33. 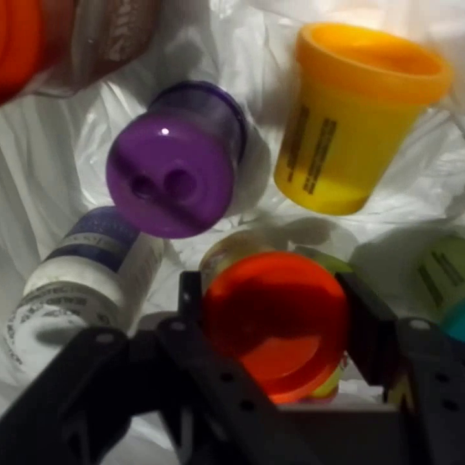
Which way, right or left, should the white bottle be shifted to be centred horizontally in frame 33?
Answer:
right
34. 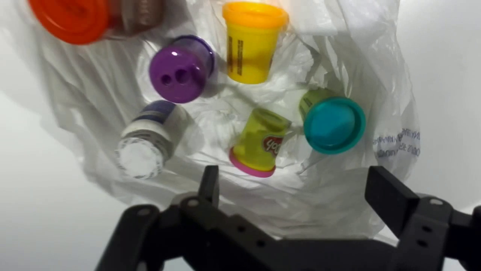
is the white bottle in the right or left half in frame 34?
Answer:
left
